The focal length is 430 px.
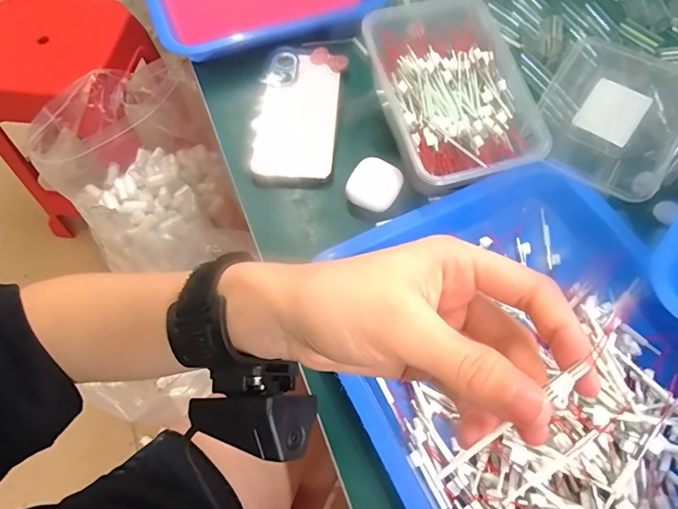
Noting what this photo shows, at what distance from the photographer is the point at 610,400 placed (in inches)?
10.71

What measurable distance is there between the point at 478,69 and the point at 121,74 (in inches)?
30.13

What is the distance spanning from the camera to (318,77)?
45.7 centimetres

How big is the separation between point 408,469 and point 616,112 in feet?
1.177

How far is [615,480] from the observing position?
0.252 meters

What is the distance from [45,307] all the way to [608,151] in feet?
1.524

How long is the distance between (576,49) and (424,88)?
0.614 feet

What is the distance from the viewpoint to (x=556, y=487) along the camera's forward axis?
26.9 centimetres

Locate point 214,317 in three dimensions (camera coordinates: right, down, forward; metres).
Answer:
(-0.056, 0.028, 0.197)

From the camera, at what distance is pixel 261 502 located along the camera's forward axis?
1.601 ft

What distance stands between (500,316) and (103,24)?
3.392 ft

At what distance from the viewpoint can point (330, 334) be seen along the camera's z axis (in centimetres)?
16.7

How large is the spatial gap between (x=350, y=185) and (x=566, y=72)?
0.249 m

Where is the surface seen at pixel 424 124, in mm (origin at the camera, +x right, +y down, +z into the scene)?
(70, -107, 357)

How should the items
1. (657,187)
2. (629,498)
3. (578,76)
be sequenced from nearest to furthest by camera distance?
(629,498) → (657,187) → (578,76)

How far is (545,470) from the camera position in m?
0.250

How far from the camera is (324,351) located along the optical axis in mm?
174

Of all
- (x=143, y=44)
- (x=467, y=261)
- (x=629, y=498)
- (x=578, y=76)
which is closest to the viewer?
(x=467, y=261)

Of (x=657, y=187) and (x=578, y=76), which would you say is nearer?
(x=657, y=187)

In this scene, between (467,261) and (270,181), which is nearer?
(467,261)

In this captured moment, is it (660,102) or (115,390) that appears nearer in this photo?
(660,102)

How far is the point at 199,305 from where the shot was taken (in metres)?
0.200

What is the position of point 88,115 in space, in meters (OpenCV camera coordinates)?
(-0.467, -0.259, 0.810)
